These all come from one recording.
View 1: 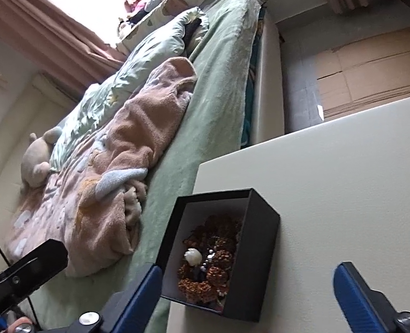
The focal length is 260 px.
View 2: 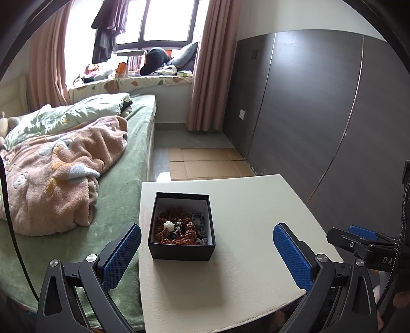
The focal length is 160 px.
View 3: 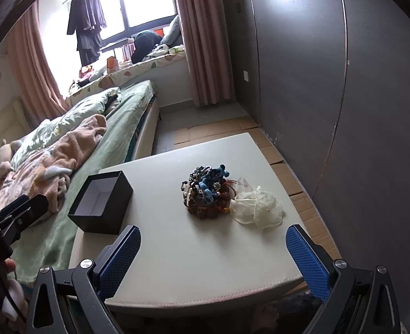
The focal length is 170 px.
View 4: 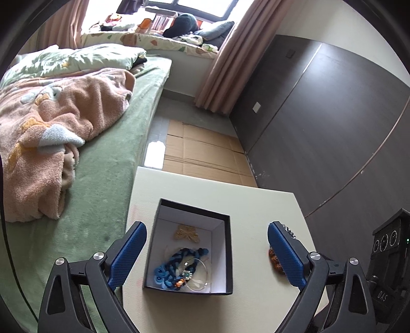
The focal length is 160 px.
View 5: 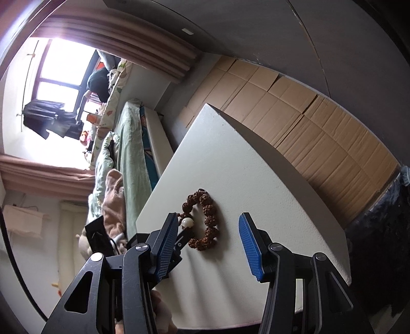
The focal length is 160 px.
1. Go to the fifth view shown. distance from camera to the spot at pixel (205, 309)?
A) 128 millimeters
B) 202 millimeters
B) 202 millimeters
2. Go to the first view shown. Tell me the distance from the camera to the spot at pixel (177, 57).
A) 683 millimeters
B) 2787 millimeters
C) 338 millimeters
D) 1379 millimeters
A) 683 millimeters
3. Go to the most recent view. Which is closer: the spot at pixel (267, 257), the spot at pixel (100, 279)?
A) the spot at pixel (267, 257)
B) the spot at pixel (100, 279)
B) the spot at pixel (100, 279)
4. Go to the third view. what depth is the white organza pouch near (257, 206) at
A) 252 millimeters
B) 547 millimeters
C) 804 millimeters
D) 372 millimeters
A) 252 millimeters
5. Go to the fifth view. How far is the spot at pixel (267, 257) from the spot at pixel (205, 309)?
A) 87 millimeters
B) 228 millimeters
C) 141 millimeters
B) 228 millimeters
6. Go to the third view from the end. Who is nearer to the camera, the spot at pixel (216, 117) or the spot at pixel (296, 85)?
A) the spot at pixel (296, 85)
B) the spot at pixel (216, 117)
A) the spot at pixel (296, 85)
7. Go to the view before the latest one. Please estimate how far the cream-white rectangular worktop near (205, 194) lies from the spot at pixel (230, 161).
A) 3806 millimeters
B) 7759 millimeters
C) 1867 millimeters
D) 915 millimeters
D) 915 millimeters
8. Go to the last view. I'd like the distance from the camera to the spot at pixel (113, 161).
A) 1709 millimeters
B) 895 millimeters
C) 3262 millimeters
B) 895 millimeters
